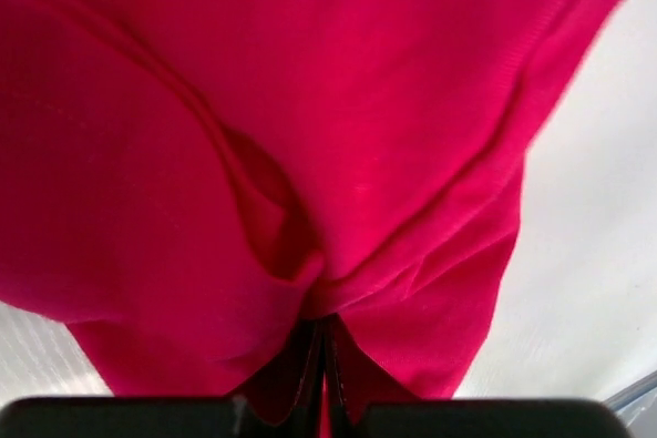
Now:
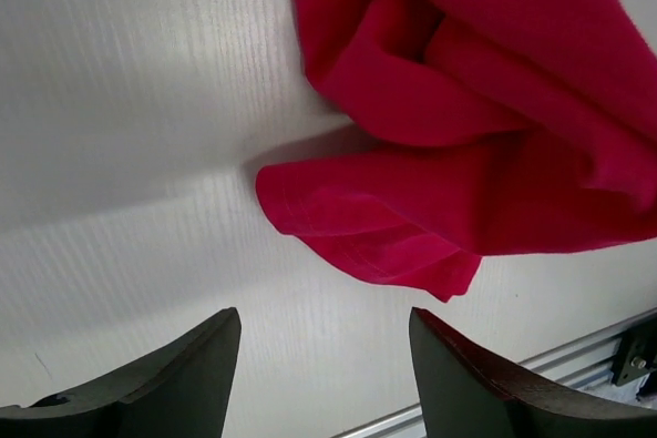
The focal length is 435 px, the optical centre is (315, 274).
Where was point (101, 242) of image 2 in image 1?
out of view
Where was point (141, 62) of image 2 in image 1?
out of view
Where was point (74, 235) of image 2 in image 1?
out of view
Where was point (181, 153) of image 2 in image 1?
out of view
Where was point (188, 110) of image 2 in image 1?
out of view
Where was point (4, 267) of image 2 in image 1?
out of view
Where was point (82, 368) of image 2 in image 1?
out of view
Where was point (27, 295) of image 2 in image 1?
out of view
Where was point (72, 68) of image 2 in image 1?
out of view
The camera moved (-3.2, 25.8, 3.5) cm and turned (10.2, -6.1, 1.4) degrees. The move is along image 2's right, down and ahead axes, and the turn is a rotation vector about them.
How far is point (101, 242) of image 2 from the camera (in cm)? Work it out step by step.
Match in image 1: out of view, so can't triangulate
Depth ≈ 18.9 cm
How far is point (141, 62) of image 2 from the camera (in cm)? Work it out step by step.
Match in image 1: out of view, so can't triangulate
Depth ≈ 16.1 cm
